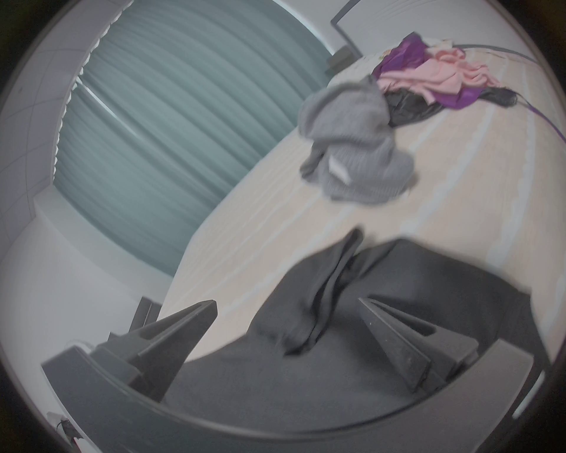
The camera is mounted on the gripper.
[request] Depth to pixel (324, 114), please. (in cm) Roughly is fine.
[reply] 18
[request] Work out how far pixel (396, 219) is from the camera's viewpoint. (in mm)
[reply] 129
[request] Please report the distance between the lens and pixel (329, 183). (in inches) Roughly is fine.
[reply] 8
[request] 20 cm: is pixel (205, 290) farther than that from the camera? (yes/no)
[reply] Yes.
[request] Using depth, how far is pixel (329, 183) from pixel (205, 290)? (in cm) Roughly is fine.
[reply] 37
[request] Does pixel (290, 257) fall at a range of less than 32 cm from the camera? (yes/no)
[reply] Yes.
